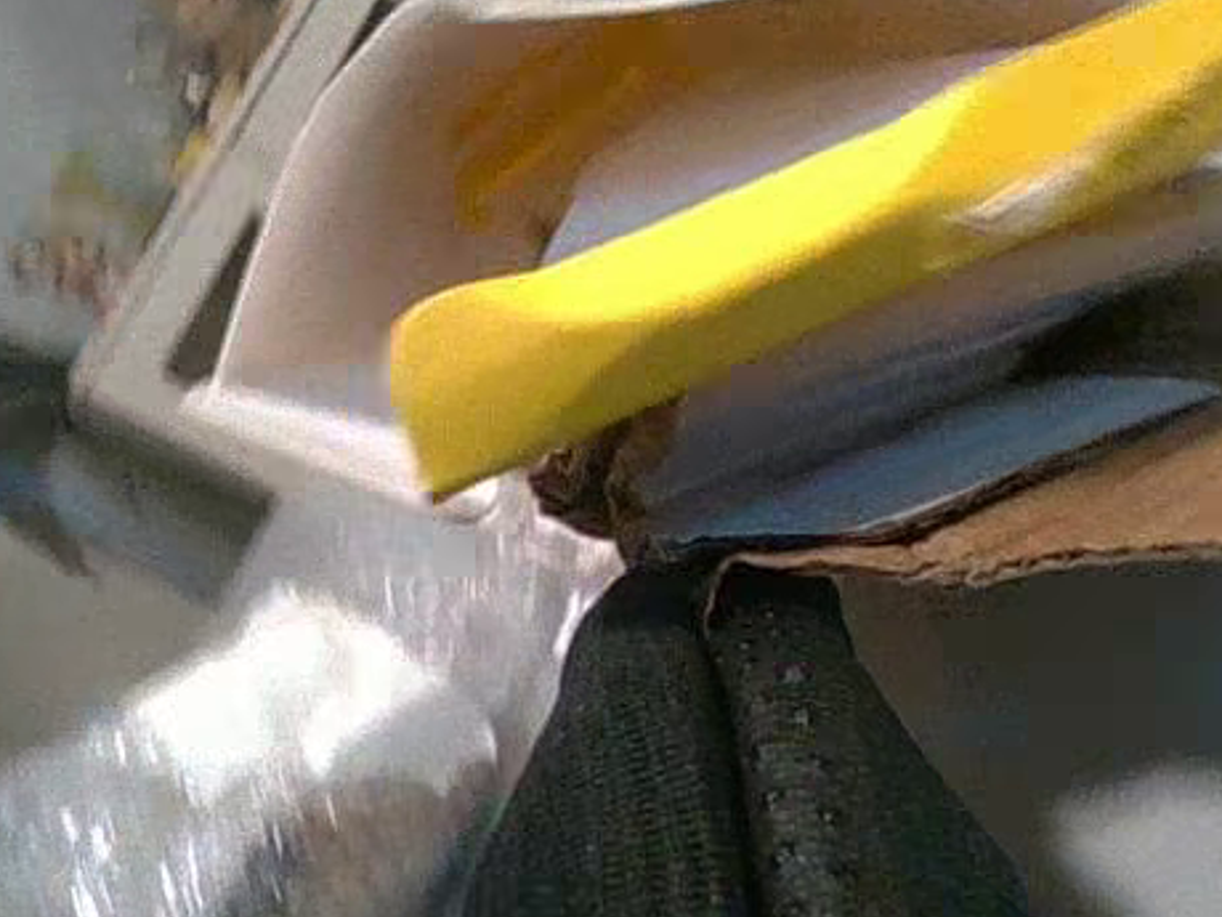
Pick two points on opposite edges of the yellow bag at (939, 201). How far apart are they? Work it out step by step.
Physical span ≈ 1.2 cm
Edge pixels: (903, 117), (966, 264)
Span in the image = √((966 - 903)² + (264 - 117)²) = 160 px
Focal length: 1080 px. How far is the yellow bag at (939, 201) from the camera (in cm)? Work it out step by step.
Distance = focal length · physical span / span in the image = 1080 · 1.2 / 160 = 8.1 cm
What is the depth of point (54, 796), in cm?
18.7
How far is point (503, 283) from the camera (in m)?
0.083
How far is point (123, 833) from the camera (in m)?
0.183
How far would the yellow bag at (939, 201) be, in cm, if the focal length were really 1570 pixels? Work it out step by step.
Distance = focal length · physical span / span in the image = 1570 · 1.2 / 160 = 11.8 cm
